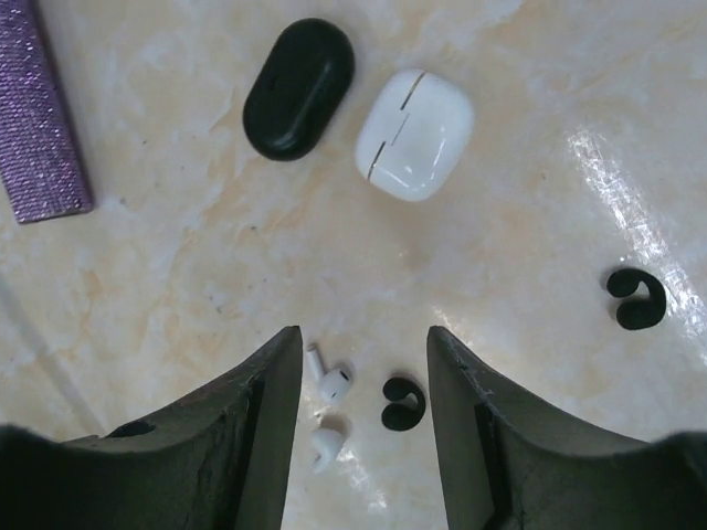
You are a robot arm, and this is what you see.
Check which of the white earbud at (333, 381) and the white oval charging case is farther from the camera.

The white earbud.

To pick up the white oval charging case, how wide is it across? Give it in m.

Roughly 0.043 meters.

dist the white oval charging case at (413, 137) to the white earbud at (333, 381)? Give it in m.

Roughly 0.131 meters.

